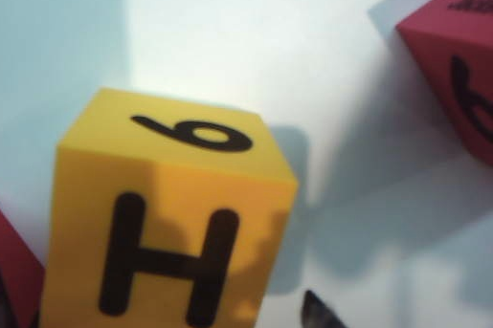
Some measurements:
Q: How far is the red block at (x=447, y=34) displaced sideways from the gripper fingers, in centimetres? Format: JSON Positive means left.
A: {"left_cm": -6.8}
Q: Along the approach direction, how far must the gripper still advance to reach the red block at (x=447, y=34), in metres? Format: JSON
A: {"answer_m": 0.037}
